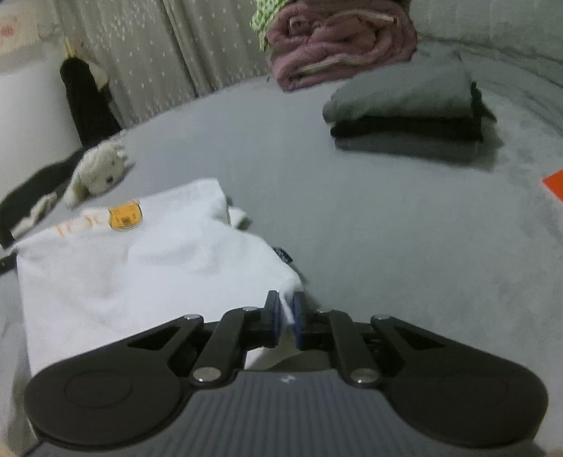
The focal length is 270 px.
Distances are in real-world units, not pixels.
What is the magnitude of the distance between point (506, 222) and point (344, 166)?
0.21 meters

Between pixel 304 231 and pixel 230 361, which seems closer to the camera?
pixel 230 361

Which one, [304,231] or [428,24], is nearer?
[304,231]

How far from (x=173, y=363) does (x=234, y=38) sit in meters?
2.49

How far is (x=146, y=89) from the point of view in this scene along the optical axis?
204.7 centimetres

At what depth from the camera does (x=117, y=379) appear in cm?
4.8

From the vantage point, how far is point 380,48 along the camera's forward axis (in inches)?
27.08

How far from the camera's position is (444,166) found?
0.27m

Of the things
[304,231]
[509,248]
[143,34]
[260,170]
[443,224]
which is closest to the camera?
[509,248]

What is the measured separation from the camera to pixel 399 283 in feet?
0.59

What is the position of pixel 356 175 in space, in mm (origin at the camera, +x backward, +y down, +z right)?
(-304, -62, 88)

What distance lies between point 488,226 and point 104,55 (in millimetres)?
2953

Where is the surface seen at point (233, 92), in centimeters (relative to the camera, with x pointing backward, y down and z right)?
(-108.8, -61.3, -21.8)

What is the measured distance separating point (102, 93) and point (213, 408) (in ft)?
9.62

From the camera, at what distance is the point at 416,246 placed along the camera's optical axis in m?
0.20

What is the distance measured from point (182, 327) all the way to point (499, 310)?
0.19 m

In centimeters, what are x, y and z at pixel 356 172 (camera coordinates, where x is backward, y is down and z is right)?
(-30.9, -6.7, 9.0)

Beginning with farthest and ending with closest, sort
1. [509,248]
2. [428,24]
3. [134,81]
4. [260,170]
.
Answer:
[134,81], [428,24], [260,170], [509,248]

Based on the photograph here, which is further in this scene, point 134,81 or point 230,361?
point 134,81

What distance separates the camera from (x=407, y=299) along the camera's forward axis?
6.59 inches

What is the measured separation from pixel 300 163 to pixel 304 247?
0.551ft

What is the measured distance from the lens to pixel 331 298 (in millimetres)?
189

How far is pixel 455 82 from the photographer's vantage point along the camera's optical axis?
0.755 ft
